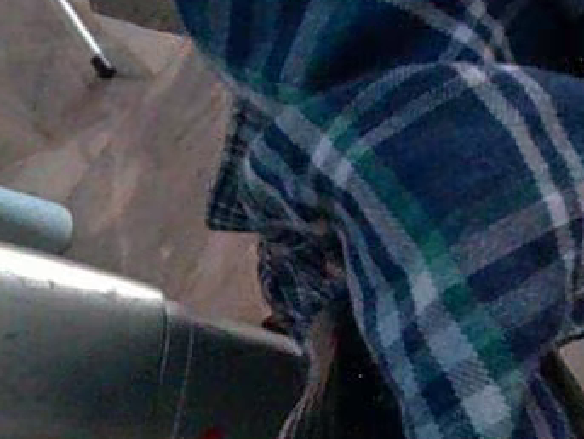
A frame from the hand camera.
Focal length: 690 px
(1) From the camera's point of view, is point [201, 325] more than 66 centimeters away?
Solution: No.
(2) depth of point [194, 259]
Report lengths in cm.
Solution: Around 105.7 centimeters.
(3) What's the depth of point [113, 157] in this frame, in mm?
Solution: Around 1199 millimeters.
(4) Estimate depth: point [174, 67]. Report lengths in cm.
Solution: Around 120.0 centimeters.
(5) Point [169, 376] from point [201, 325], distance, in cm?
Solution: Around 2.9 centimeters.
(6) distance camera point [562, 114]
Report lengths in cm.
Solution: Around 6.1 centimeters.
